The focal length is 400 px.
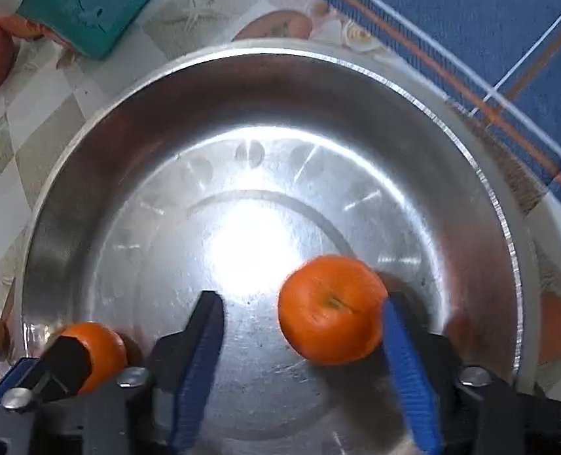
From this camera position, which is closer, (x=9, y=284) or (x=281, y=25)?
(x=281, y=25)

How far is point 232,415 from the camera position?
0.550 ft

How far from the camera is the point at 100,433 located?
6.3 cm

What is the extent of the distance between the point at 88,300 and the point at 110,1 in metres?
0.19

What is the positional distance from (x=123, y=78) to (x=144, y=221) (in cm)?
10.3

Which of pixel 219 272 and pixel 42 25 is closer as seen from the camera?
pixel 219 272

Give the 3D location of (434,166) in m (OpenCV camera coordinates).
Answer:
(0.058, -0.023, 0.143)

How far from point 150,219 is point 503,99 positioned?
183 mm

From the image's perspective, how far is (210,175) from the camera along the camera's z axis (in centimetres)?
19.4

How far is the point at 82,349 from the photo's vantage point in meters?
0.14

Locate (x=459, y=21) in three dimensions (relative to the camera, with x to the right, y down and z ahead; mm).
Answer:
(92, -105, 172)

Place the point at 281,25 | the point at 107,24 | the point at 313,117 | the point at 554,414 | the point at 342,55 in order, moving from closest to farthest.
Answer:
the point at 554,414 → the point at 342,55 → the point at 313,117 → the point at 281,25 → the point at 107,24

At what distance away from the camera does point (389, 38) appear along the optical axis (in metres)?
0.18

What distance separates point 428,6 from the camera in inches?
7.05

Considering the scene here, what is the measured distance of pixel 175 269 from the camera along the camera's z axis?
19.1cm

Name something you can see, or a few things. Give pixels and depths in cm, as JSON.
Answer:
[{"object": "steel bowl", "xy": [433, 115], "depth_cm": 13.4}]

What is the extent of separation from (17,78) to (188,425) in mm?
341

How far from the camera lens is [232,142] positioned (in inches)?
7.58
